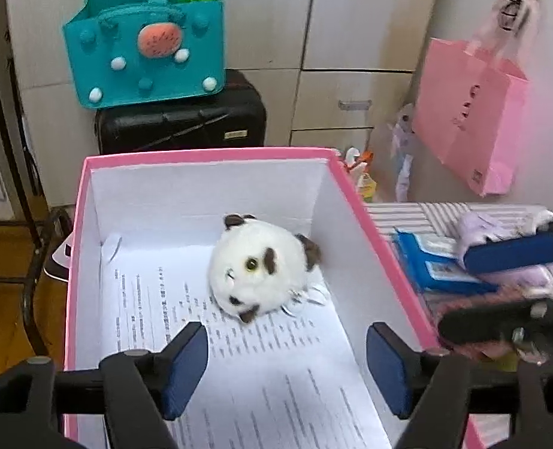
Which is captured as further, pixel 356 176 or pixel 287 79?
pixel 356 176

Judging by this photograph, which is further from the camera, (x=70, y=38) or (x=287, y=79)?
(x=287, y=79)

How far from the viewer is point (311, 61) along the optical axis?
109.0 cm

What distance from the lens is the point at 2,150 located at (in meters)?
1.125

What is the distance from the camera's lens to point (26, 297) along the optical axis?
90.9 centimetres

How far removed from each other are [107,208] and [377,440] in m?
0.284

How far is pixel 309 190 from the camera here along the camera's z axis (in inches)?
15.61

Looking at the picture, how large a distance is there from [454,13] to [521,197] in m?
0.517

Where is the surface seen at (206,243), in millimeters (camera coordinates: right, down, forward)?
(-64, 17, 408)

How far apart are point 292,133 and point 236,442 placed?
3.391 ft

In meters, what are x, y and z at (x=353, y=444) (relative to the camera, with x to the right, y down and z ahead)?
(0.055, 0.160, 0.294)

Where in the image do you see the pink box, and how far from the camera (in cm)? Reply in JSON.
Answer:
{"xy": [391, 267], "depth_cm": 28.8}

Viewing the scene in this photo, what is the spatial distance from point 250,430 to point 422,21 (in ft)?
3.684

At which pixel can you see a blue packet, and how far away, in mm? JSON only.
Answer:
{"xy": [433, 261], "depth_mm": 423}

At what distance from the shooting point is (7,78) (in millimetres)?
949

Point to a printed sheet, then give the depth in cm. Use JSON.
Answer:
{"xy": [277, 385], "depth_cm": 32.6}

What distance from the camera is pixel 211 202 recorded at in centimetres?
37.9

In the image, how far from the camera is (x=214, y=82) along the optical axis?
2.793 feet

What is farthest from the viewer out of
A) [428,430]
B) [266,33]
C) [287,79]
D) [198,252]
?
[287,79]

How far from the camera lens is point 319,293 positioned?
0.396m
